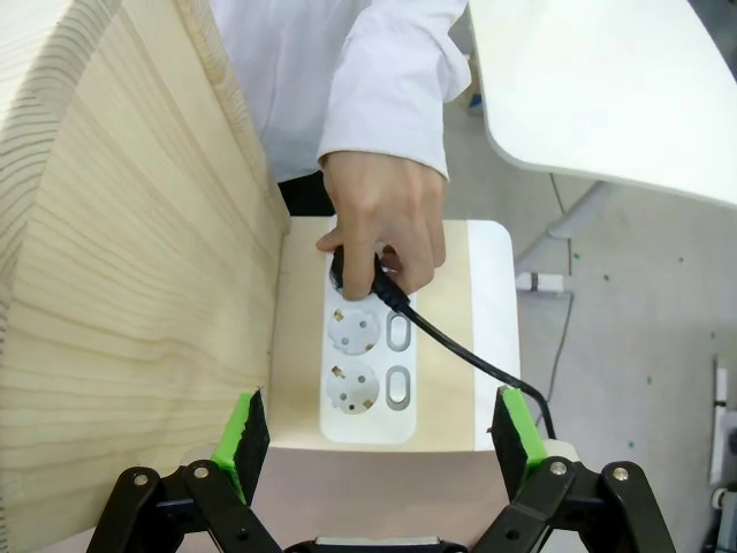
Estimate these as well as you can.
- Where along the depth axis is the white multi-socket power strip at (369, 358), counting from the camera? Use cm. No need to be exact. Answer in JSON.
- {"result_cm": 29}
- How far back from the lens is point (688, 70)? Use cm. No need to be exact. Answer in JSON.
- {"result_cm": 53}
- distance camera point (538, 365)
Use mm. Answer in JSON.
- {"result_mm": 1245}
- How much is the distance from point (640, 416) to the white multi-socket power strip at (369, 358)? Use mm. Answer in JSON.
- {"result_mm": 1371}
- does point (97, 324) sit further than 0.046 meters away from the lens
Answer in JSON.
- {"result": true}
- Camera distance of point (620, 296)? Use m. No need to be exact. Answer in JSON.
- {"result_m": 1.31}
